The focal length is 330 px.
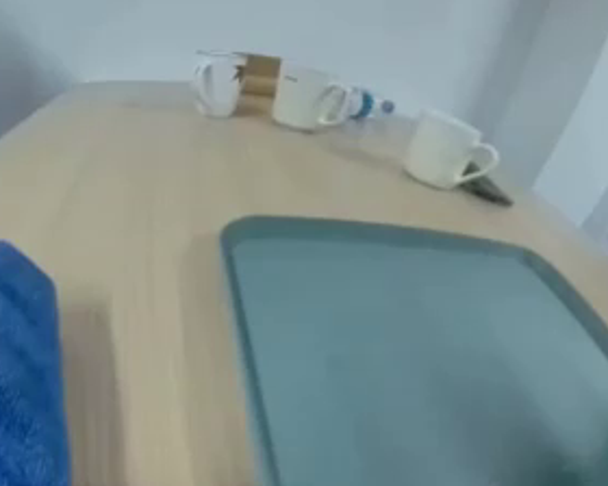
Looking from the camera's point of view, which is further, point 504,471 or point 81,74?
point 81,74

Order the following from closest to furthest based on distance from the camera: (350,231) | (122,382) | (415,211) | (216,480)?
(216,480) → (122,382) → (350,231) → (415,211)

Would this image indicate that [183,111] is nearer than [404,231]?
No

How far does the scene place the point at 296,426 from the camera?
4.85 inches

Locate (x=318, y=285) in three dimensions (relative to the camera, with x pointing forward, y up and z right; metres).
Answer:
(0.206, -0.026, 0.009)

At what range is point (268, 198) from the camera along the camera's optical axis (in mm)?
295

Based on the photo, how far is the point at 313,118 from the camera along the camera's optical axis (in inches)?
20.13

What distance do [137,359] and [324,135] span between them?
47.4cm

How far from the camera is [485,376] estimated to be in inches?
7.02

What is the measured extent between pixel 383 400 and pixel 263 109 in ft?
1.87

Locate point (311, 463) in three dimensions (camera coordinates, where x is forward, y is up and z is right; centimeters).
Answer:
(11.1, -8.7, 0.5)

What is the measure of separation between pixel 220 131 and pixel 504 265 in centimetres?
37.6

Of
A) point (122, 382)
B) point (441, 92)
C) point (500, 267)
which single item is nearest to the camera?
point (122, 382)

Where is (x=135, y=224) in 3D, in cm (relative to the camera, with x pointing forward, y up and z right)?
(21.8, 1.8, -11.8)

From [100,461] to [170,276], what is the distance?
111mm

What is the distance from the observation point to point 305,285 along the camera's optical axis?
0.20m

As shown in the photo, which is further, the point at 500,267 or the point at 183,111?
the point at 183,111

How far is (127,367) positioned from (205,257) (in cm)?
9.3

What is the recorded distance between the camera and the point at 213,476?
0.10m

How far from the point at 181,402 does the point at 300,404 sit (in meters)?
0.05

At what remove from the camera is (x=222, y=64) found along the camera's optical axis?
45.5 centimetres

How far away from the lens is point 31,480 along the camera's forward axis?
0.168ft

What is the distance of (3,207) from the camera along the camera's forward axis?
20.5cm
